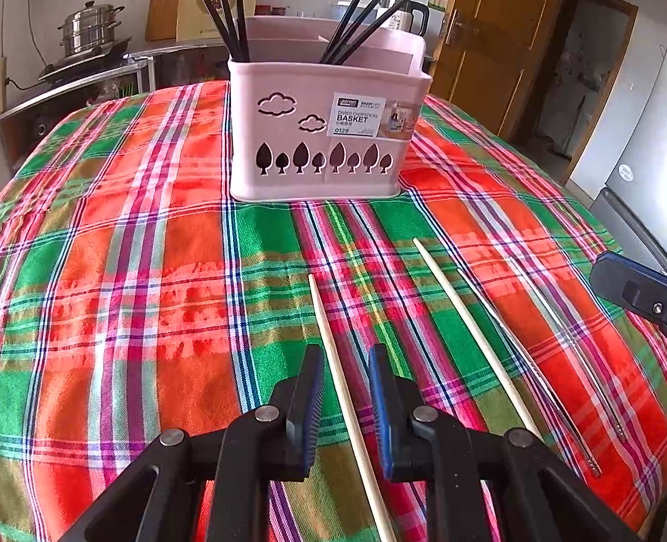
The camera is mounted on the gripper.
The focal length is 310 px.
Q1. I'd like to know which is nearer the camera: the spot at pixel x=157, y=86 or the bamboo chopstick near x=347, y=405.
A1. bamboo chopstick near x=347, y=405

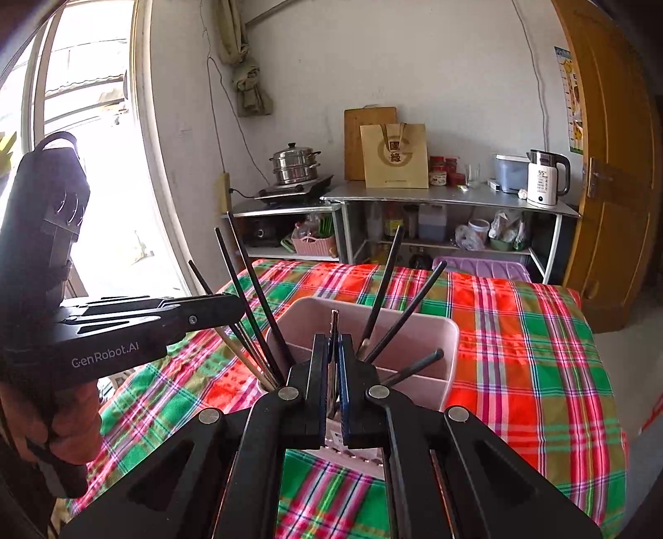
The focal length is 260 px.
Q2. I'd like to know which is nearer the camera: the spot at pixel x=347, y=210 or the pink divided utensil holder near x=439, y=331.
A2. pink divided utensil holder near x=439, y=331

